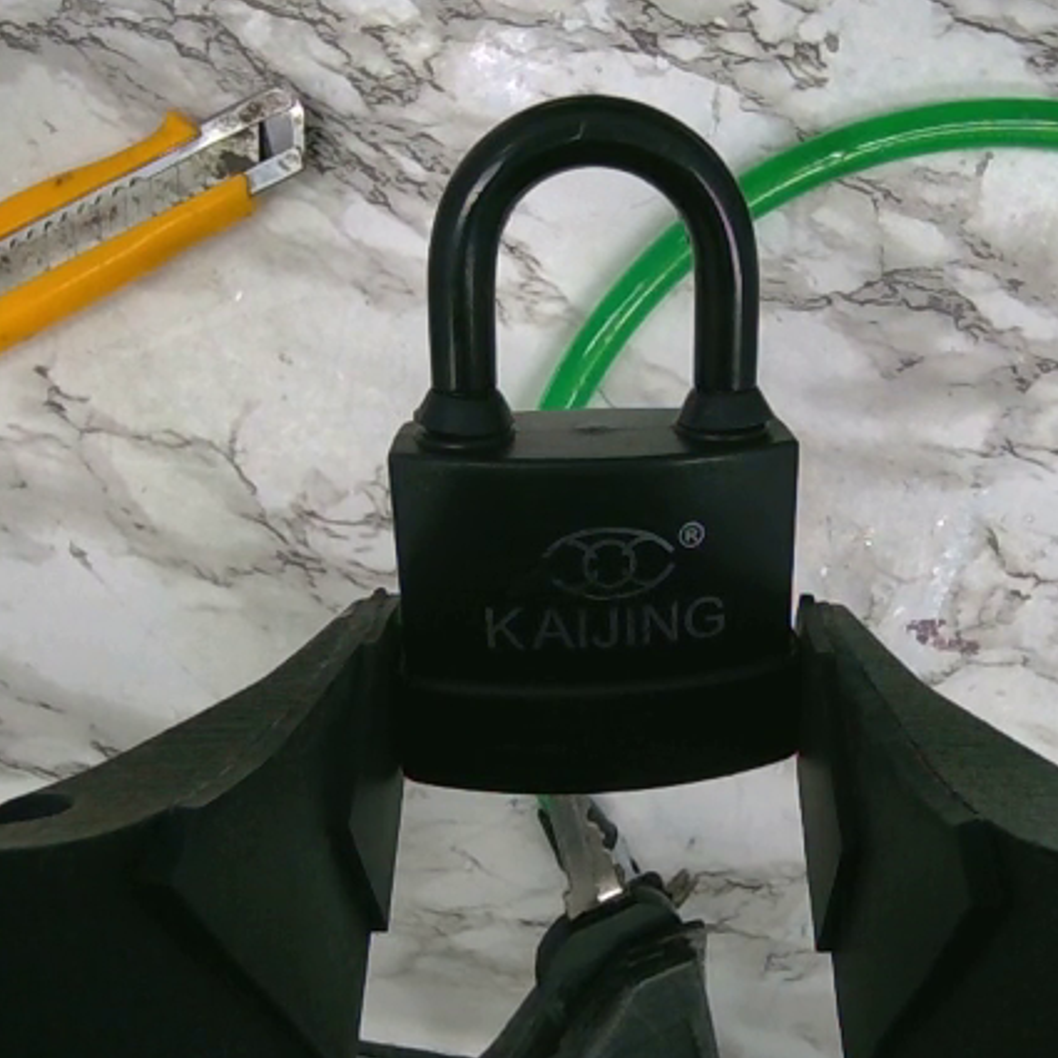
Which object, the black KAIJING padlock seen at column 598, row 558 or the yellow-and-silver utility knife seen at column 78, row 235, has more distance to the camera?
the yellow-and-silver utility knife
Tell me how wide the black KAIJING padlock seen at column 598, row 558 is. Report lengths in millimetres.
51 mm
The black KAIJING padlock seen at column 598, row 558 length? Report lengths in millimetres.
89 mm
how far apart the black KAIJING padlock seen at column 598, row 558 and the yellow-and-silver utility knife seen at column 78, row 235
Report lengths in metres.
0.195 m
